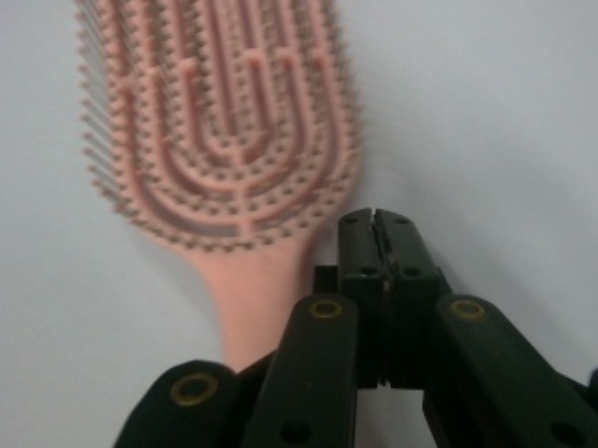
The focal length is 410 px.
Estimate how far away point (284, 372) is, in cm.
5.2
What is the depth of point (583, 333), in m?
0.121
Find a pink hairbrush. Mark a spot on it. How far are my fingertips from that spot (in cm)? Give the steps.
Where the fingertips would meet: at (364, 247), depth ≈ 11.2 cm
Pink hairbrush: at (217, 131), depth ≈ 11.7 cm
Forward = object depth - fingertip depth = 11.7 - 11.2 = 0.5 cm
Right of the fingertips ≈ -4.2 cm
Down from the fingertips ≈ -3.3 cm
Total distance = √(forward² + right² + down²) = √(0.5² + (-4.2)² + (-3.3)²) = 5.4 cm
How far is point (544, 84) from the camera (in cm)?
13.6
